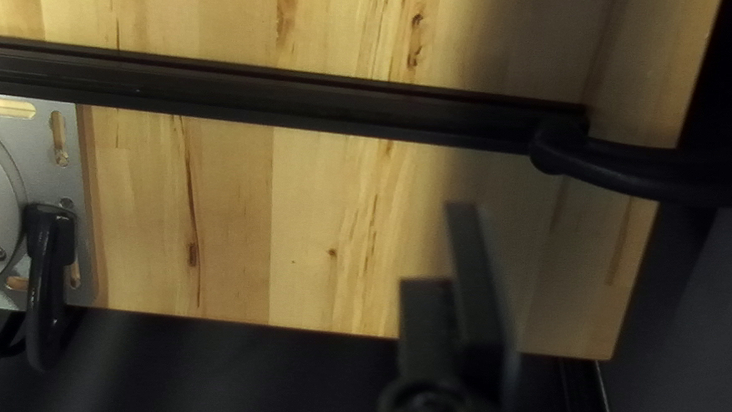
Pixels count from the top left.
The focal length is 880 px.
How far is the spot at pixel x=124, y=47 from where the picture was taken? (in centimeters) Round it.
The spot at pixel x=124, y=47 sits about 41 centimeters away.

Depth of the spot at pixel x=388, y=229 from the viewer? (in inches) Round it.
18 inches from the camera.

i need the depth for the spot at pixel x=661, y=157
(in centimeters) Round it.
It's roughly 39 centimeters from the lens.

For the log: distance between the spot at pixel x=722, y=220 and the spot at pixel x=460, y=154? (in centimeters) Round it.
~22 centimeters

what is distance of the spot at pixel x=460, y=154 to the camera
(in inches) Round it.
The depth is 17 inches.

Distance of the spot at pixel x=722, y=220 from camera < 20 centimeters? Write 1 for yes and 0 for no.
0

